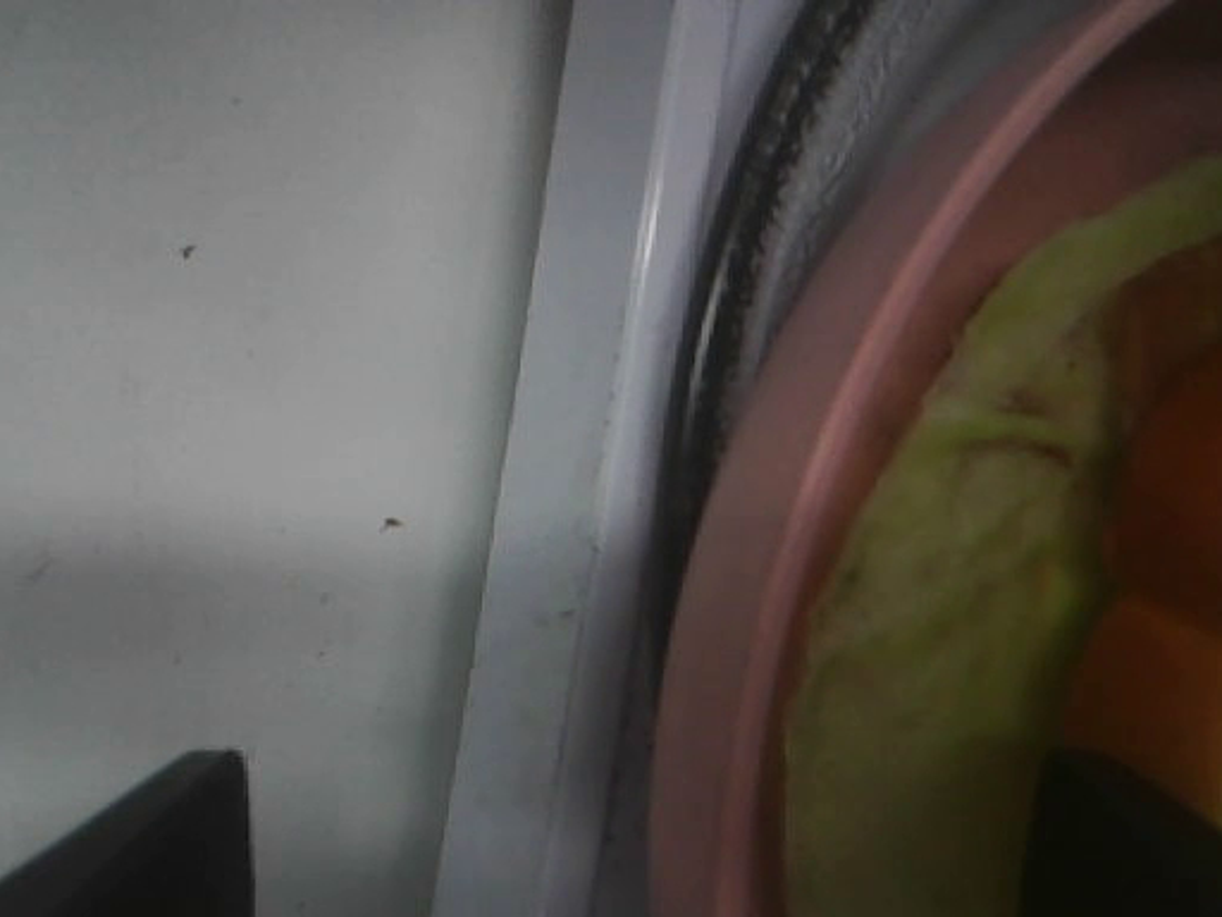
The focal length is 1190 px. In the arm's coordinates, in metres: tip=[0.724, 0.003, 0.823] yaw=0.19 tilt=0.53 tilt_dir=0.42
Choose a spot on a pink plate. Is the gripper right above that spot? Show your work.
Pink plate: pixel (1146, 84)
Going straight down, the gripper lands at: (646, 836)
Offset right in the picture ≈ 0.068 m
Offset up in the picture ≈ 0.075 m
Picture right, in the arm's axes = (cos(yaw), sin(yaw)) = (cos(0.19), sin(0.19)) = (0.982, 0.189)
Picture up, in the arm's axes = (-sin(yaw), cos(yaw)) = (-0.189, 0.982)
Move = offset right × picture right + offset up × picture up = 0.068 × (0.982, 0.189) + 0.075 × (-0.189, 0.982) = (0.053, 0.087) m
Goal = tip + move = (0.724, 0.003) + (0.053, 0.087) = (0.777, 0.090) m
Distance to move = √(0.053² + 0.087²) = 0.102 m
Lined up (within 0.02 m)? 0.102 ≥ 0.02, so no
